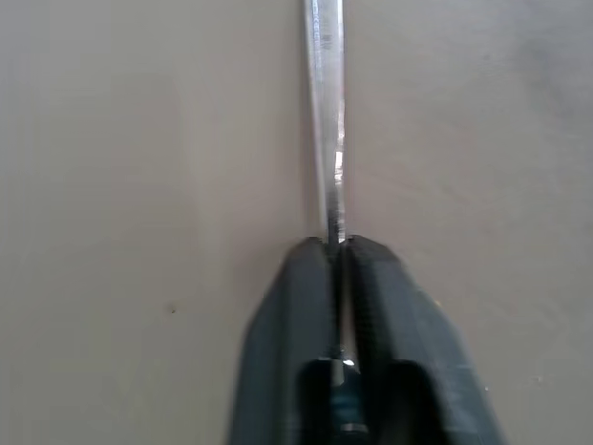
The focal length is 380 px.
What is the depth value of the spot at (456, 37)?
Its depth is about 110 mm.
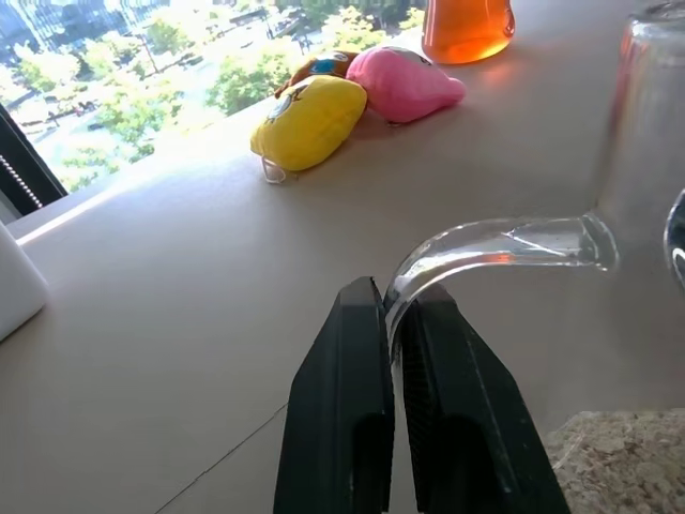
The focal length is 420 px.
What is the depth value of the spot at (376, 323)?
Its depth is about 75 mm.
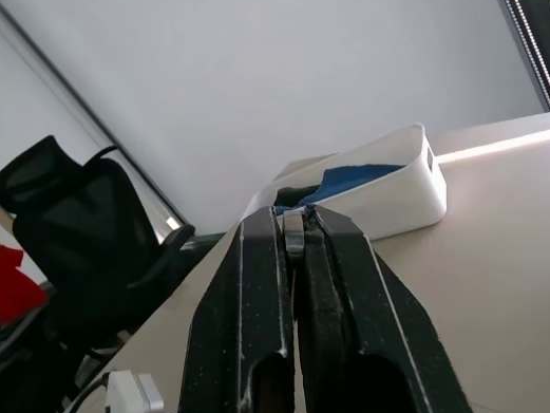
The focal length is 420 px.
What is the depth value of the spot at (410, 303)?
Its depth is about 66 mm.
